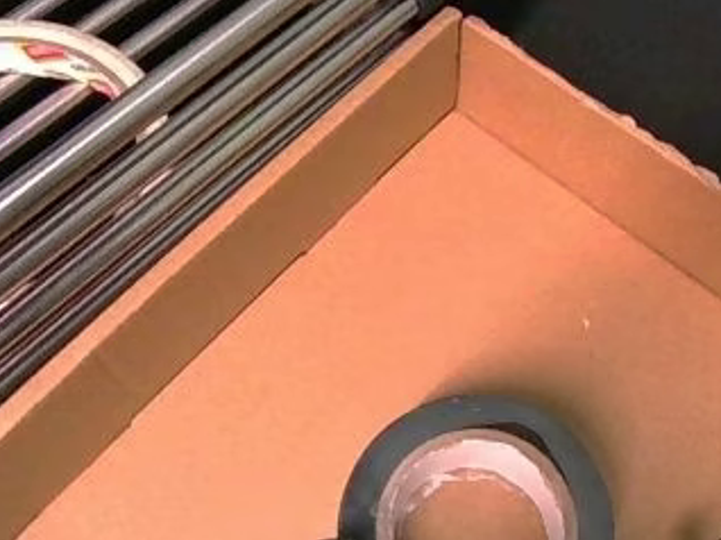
Input: Of the point at x=658, y=55 and the point at x=490, y=46, which one is farther from the camera? Answer in a sentence.
Output: Between the point at x=490, y=46 and the point at x=658, y=55, the one lying at greater depth is the point at x=658, y=55.
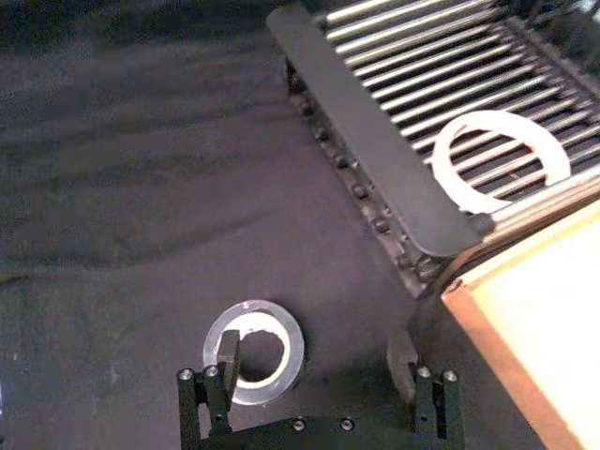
Input: Of the point at x=311, y=165 and the point at x=243, y=323, which one is farther from the camera? Answer in a sentence.
Output: Between the point at x=243, y=323 and the point at x=311, y=165, the one lying at greater depth is the point at x=311, y=165.
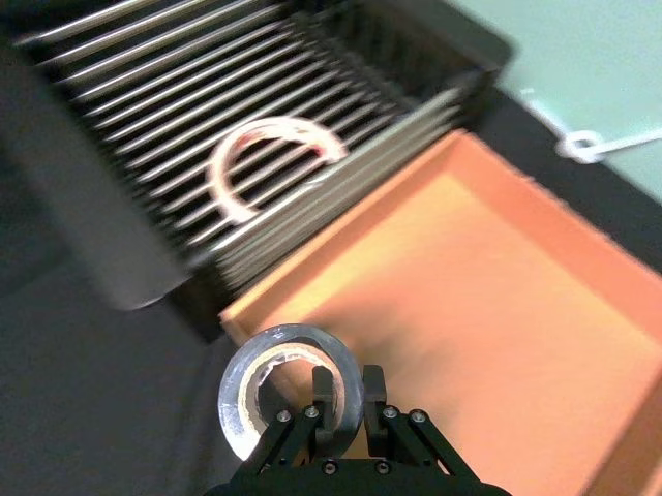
Input: Of the point at x=139, y=265 and the point at x=261, y=104, which one is farther from the camera? Answer in a sentence.
Output: Between the point at x=261, y=104 and the point at x=139, y=265, the one lying at greater depth is the point at x=261, y=104.
